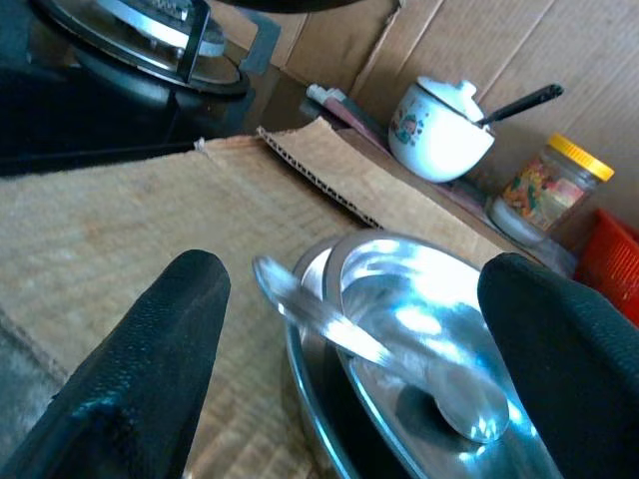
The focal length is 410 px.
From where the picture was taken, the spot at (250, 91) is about 410 millimeters away.
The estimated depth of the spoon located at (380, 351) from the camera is 108 millimeters.
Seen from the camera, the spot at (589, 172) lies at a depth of 412 millimeters.
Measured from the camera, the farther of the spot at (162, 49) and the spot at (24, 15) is the spot at (162, 49).
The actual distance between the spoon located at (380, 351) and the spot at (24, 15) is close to 337 millimeters.
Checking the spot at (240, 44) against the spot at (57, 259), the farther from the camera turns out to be the spot at (240, 44).
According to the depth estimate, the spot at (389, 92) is 556 millimeters from the camera.
